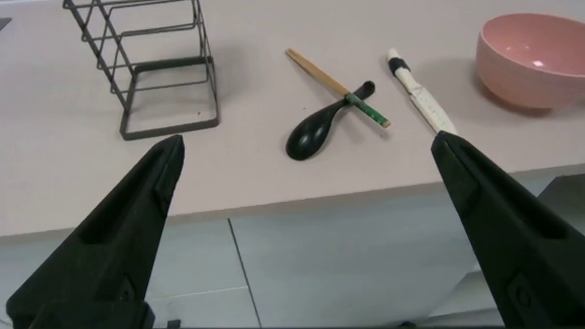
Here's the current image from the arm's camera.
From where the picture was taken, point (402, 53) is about 509 millimetres away.
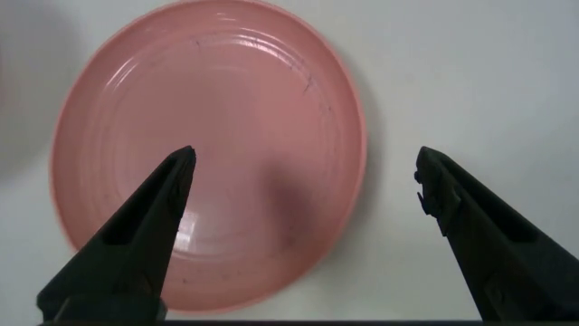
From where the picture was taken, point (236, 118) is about 175 millimetres away.
